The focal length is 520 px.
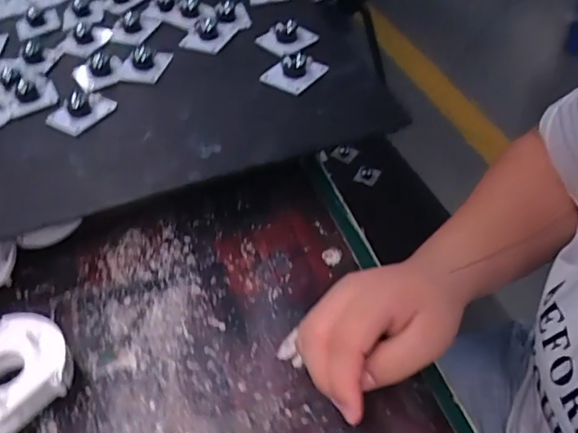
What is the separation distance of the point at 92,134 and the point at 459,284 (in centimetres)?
29.5

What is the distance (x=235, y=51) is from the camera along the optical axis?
505 millimetres

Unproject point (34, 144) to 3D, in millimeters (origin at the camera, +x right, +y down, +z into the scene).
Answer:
(-200, -57, 411)

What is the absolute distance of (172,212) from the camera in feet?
1.40

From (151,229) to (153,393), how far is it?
138 mm

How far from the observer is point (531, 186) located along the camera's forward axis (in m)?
0.39

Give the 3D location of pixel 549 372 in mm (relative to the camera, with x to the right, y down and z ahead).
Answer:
(154, 93, 313)

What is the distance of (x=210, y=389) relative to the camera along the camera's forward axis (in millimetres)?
329

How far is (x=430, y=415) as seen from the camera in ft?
1.00

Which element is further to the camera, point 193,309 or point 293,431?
point 193,309

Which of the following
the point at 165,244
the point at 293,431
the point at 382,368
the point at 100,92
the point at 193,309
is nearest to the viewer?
the point at 382,368

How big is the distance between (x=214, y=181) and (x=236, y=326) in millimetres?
103

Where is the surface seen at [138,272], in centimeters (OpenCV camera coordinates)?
(-11.2, 4.2, 39.0)

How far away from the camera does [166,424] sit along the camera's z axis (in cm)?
31.7

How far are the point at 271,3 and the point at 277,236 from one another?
288 mm

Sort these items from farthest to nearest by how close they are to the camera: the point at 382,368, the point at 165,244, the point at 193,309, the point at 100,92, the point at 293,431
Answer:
the point at 100,92 → the point at 165,244 → the point at 193,309 → the point at 293,431 → the point at 382,368

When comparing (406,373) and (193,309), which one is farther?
(193,309)

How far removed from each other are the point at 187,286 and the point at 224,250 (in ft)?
0.13

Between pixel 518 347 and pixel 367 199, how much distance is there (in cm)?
56.8

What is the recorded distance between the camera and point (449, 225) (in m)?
0.38

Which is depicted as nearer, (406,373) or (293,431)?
(406,373)

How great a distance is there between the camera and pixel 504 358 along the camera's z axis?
1.658 ft

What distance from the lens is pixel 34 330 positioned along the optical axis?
331 mm
